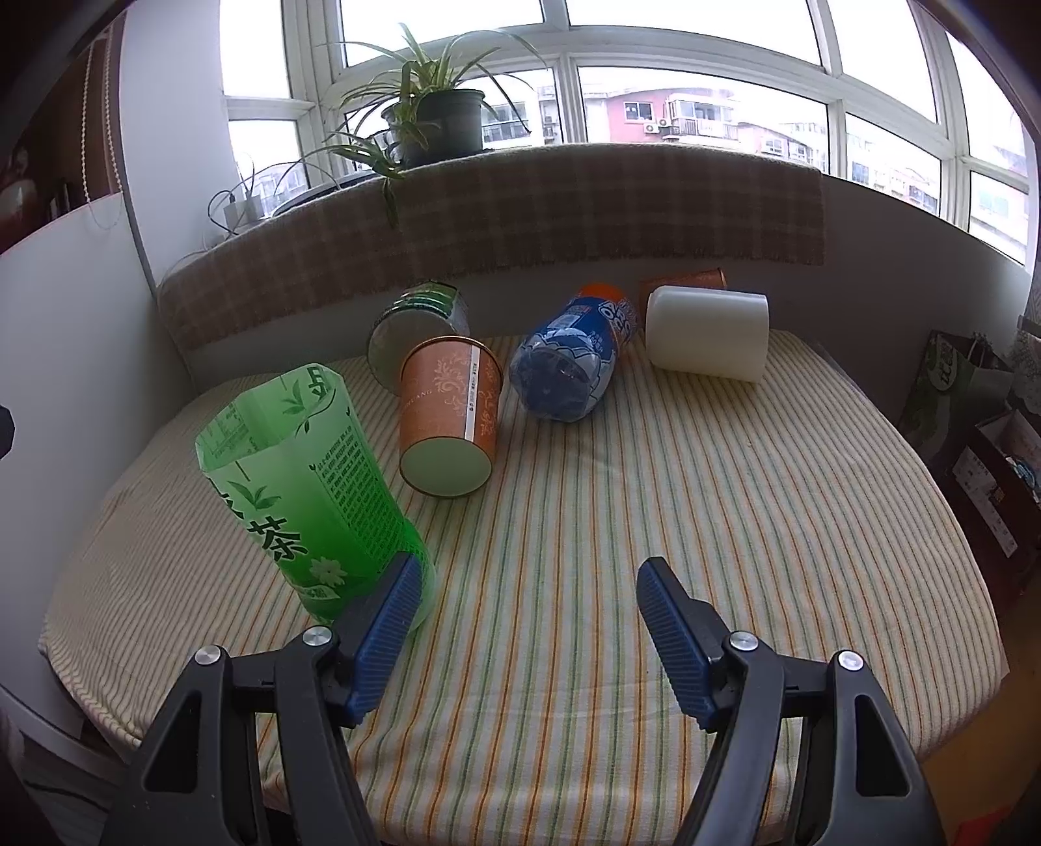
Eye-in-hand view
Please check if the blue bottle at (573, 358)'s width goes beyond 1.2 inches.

Yes.

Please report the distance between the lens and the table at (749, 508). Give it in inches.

Roughly 8 inches.

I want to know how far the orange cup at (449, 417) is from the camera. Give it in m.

Roughly 0.21 metres.

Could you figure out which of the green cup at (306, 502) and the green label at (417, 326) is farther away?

The green label.

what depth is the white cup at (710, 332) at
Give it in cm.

Roughly 27 centimetres.

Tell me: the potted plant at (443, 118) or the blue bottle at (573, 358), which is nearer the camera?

The blue bottle.

